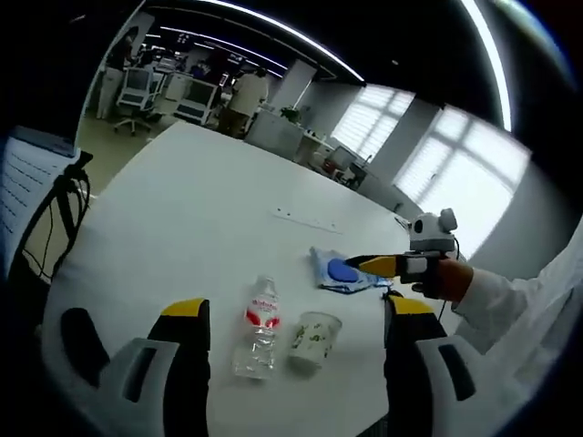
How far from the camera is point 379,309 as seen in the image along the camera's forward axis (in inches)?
17.79

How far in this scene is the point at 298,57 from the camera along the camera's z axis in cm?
436.5

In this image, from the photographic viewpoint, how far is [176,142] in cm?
58.3

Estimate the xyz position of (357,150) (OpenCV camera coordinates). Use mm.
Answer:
(1249, -1360, 3662)

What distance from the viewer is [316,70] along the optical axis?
4.79 meters

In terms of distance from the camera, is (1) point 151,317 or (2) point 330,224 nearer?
(1) point 151,317

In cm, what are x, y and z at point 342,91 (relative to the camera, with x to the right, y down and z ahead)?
(128.5, -356.3, 452.4)

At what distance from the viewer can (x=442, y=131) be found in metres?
2.13

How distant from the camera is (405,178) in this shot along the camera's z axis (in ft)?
8.65

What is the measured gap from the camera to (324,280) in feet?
1.38

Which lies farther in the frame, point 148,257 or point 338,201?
point 338,201

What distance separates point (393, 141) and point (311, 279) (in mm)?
3353

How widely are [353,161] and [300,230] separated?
9.525 feet

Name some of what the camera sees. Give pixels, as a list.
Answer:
- blue packet (345,271)

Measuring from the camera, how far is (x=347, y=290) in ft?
1.43

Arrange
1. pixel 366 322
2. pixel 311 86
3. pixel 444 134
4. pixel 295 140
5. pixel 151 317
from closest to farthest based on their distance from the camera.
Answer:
pixel 151 317, pixel 366 322, pixel 295 140, pixel 444 134, pixel 311 86

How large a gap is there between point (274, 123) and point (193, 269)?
62.29 inches

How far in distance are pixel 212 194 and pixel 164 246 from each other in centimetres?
22.6
